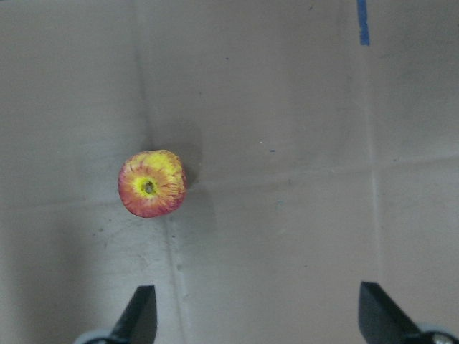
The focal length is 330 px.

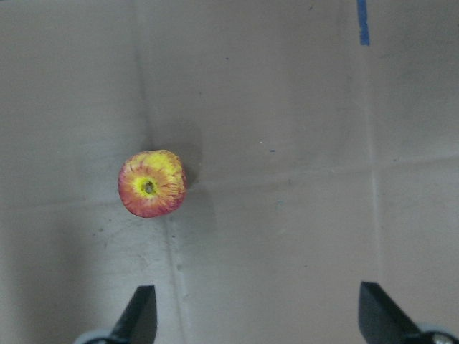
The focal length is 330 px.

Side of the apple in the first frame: left.
